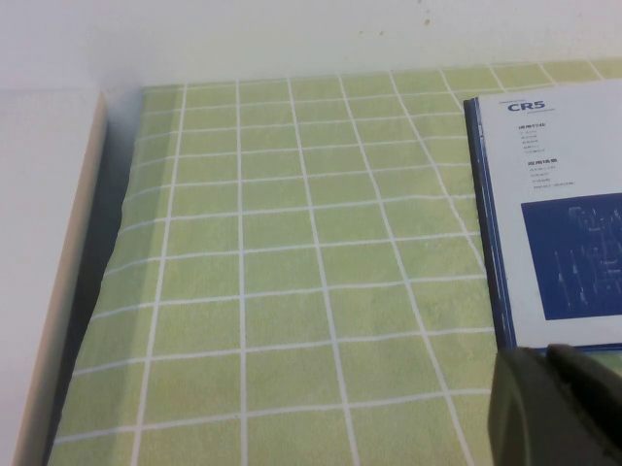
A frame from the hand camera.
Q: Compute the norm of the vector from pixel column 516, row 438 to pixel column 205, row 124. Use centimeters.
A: ~47.8 centimeters
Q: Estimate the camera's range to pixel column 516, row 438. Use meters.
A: 0.094 meters, roughly.
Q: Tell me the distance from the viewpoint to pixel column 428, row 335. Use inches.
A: About 13.2 inches from the camera.
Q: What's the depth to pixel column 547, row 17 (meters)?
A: 0.599 meters, roughly.
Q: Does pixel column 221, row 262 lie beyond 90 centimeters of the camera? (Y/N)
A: N.
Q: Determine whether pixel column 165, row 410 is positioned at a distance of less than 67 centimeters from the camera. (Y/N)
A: Y.
